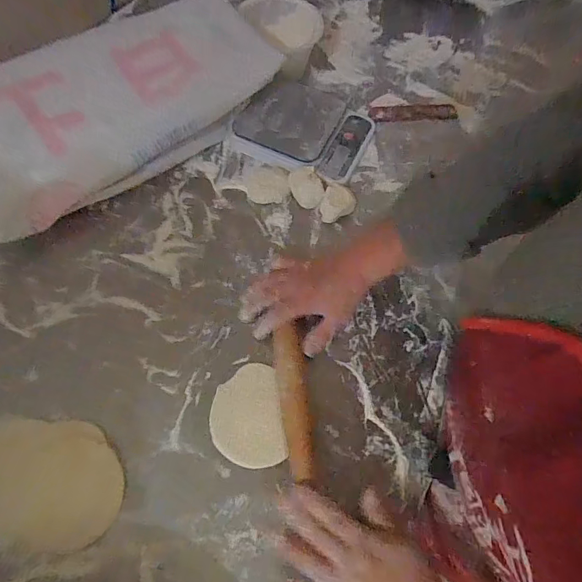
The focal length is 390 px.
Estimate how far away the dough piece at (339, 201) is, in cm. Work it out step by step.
Endpoints: (333, 182), (333, 223)
True size ≈ 5.6 cm
Apparent size = 223 - 182 = 41 px
Distance = focal length · true size / apparent size = 390 · 5.6 / 41 = 53.3 cm
